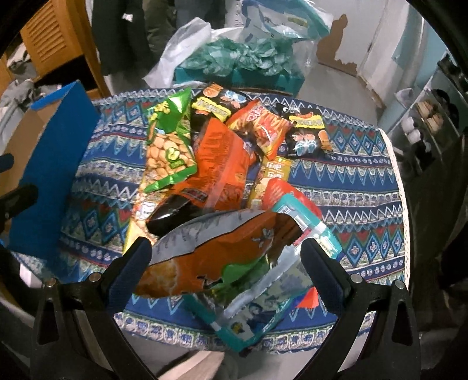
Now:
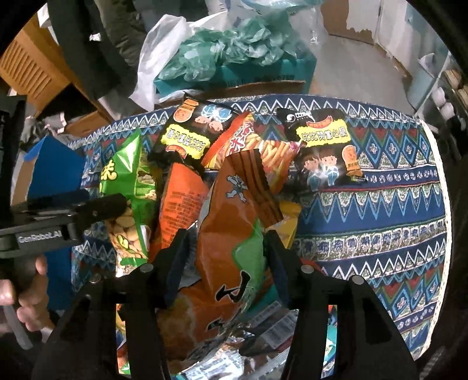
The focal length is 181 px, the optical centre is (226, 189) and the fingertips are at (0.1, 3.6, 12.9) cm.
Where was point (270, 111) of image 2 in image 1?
[271, 104]
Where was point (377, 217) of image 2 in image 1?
[343, 182]
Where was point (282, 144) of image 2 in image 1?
[282, 119]
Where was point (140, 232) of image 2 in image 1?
[189, 149]
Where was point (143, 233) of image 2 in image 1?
[191, 150]
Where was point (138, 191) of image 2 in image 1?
[179, 130]
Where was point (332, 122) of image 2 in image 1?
[313, 116]
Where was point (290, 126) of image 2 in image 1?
[284, 114]
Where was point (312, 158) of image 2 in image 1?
[299, 134]
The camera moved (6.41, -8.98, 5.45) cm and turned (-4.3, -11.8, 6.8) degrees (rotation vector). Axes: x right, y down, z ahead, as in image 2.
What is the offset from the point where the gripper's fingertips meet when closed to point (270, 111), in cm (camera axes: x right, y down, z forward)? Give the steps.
Same point in image 1: (271, 104)
Lens distortion: too large to triangulate
Depth: about 21.0 cm
Right of the camera: about 5.6 cm
Down from the camera: about -9.8 cm
From the fingertips = (right, down, depth) - fingertips = (5.6, -9.8, 21.0) - (0.1, 3.6, 12.9) = (5.5, -13.4, 8.1) cm
If I closed now, would that point be between the fingertips? no
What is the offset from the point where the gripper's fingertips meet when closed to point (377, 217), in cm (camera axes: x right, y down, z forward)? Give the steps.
Same point in image 1: (343, 182)
Lens distortion: too large to triangulate
Depth: about 15.9 cm
Right of the camera: about 18.1 cm
Down from the camera: about 3.4 cm
From the fingertips = (right, down, depth) - fingertips = (18.1, 3.4, 15.9) - (0.1, 3.6, 12.9) = (18.0, -0.2, 3.0) cm
If I closed now, would that point be between the fingertips? no
